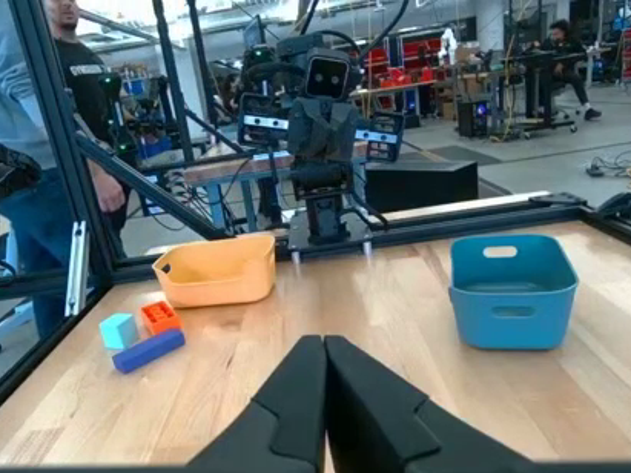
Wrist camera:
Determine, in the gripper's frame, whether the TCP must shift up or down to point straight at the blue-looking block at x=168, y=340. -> down
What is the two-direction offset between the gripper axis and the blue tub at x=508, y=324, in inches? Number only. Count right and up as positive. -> (7.1, -5.2)
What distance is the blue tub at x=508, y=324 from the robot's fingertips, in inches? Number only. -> 14.2
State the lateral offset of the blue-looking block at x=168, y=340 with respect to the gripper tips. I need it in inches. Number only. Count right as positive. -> -5.2
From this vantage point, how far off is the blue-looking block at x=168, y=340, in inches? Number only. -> 21.1
